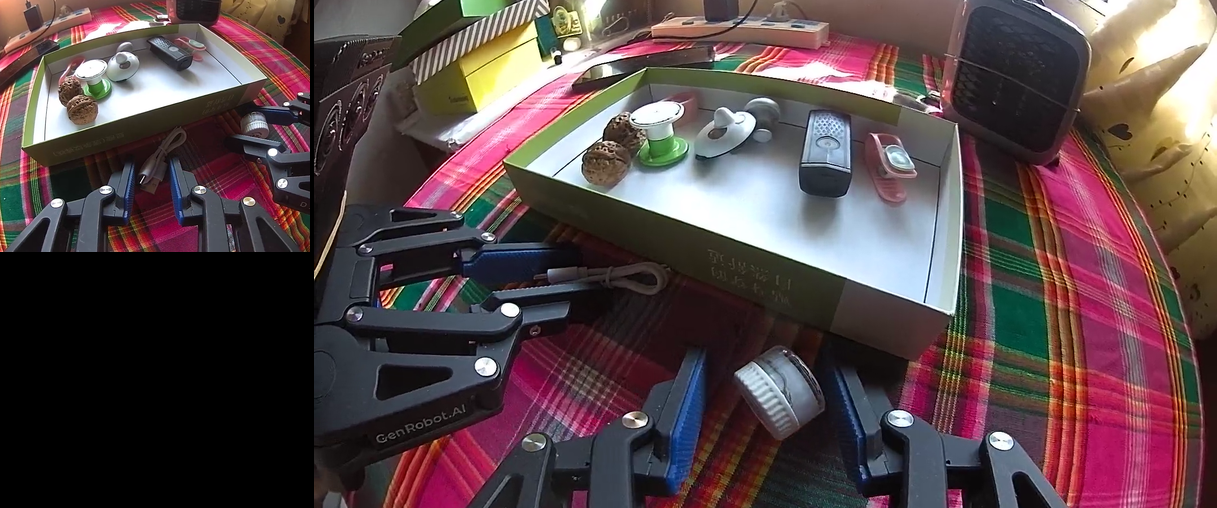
In this image, the depth of pixel (194, 243) is roughly 9.3 cm.
From the look of it, the power strip at (54, 26) is 28.3 cm from the camera.
The camera sees the shallow green box at (125, 139) at a depth of 12.6 cm.
The z-distance from the camera to the dark phone at (22, 65) is 19.9 cm.
As the crow flies, the power strip at (54, 26) to the white gadget at (123, 66) is 29.3 cm.
The camera sees the green spool at (95, 80) at a depth of 14.9 cm.
